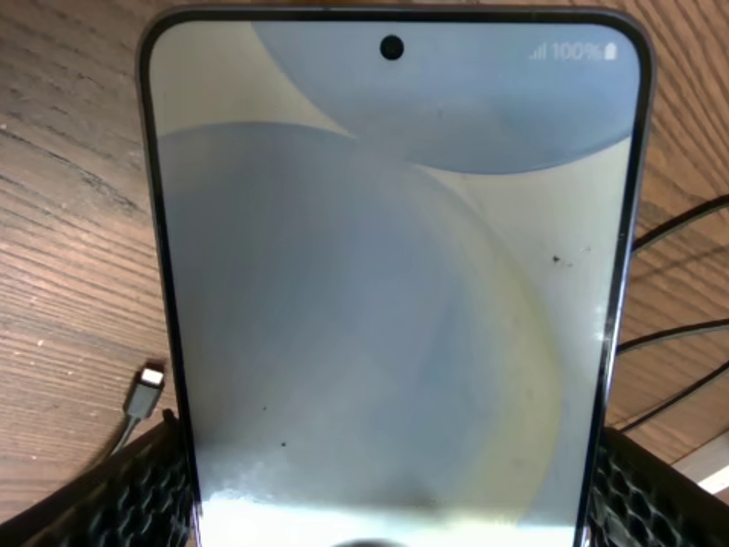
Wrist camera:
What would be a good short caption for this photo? A smartphone with its screen lit is held above a wooden table with cables around it.
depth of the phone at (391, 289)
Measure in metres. 0.077 meters
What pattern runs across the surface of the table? Wood grain lines
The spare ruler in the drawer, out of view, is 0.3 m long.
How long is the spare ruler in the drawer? The spare ruler is 0.3 m long.
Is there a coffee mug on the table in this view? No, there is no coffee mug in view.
